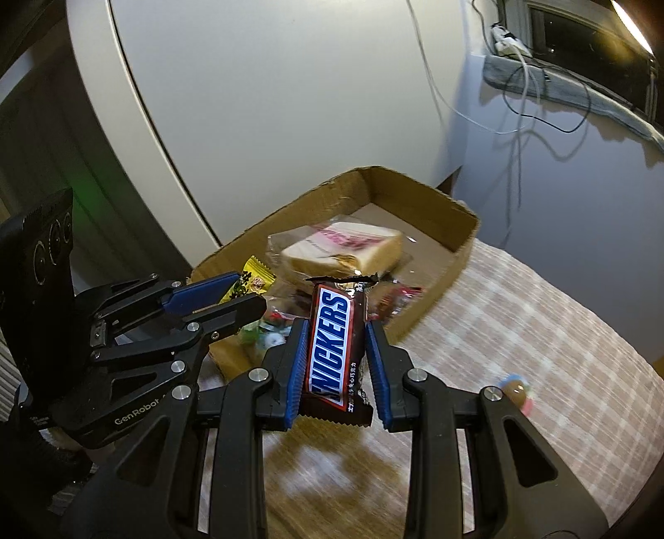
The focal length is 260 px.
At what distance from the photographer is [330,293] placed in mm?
123

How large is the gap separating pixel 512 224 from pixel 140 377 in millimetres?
788

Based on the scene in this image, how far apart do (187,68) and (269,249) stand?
0.612 ft

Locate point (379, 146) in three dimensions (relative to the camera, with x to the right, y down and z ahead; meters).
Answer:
(0.072, -0.181, 0.367)

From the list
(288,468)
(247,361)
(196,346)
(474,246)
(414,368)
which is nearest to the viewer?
(414,368)

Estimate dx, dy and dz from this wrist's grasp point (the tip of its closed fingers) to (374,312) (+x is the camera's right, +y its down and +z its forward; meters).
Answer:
(0.028, -0.001, 0.049)

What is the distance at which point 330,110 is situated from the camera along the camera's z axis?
0.275m

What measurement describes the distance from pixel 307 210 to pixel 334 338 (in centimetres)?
20.7

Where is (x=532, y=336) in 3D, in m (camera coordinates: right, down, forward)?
(0.192, 0.071, 0.185)

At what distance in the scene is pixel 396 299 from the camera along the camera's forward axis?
0.197 meters

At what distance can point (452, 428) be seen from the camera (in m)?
0.052

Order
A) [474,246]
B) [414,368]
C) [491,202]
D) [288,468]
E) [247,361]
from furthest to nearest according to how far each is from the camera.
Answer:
[491,202]
[474,246]
[247,361]
[288,468]
[414,368]

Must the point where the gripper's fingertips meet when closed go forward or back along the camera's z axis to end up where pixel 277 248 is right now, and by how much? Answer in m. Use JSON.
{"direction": "forward", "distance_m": 0.084}

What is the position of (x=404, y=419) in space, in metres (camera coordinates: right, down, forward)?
(0.021, 0.047, 0.064)

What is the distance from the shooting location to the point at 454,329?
0.213 meters

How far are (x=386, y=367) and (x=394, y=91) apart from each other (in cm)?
39.0

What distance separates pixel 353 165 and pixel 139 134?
282 mm

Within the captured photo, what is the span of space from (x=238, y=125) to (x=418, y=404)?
0.260 metres

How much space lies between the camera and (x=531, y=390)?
153mm

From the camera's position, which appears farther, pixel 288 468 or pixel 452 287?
pixel 452 287

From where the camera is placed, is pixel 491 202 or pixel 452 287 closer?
pixel 452 287

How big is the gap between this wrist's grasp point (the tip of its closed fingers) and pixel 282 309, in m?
0.114

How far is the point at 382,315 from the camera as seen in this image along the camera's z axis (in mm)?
178

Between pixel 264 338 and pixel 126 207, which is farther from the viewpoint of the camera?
pixel 126 207

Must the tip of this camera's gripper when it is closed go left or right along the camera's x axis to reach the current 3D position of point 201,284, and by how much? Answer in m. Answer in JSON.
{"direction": "left", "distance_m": 0.088}

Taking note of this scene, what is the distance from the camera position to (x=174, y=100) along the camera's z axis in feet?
0.511

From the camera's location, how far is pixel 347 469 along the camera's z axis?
14.9cm
